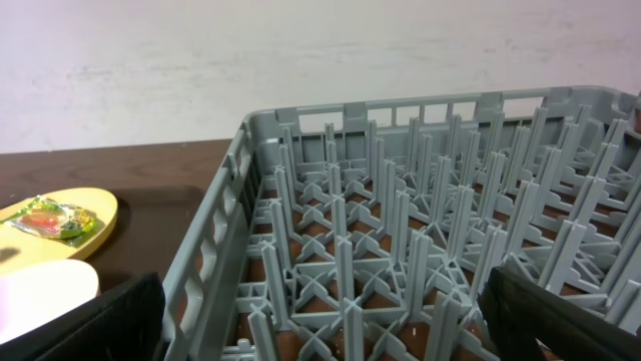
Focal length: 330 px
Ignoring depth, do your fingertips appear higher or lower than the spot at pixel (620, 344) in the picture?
Higher
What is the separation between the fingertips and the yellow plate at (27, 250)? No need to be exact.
Approx. 44 cm
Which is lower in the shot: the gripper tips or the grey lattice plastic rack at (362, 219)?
The gripper tips
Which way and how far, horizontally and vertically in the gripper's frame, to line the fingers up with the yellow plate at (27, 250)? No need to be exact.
Left by 34 cm / down by 16 cm
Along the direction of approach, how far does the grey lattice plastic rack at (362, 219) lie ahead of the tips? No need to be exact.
Approx. 25 cm
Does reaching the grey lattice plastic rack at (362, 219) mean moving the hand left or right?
Right
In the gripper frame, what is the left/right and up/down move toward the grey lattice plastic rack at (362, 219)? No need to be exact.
Right by 5 cm / down by 13 cm
